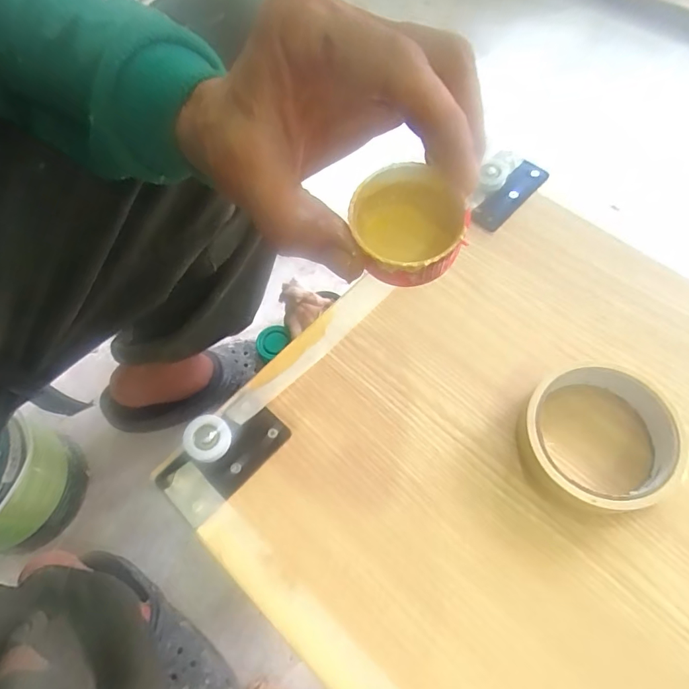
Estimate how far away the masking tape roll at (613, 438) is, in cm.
29.4
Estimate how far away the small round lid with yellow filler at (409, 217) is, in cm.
16.0
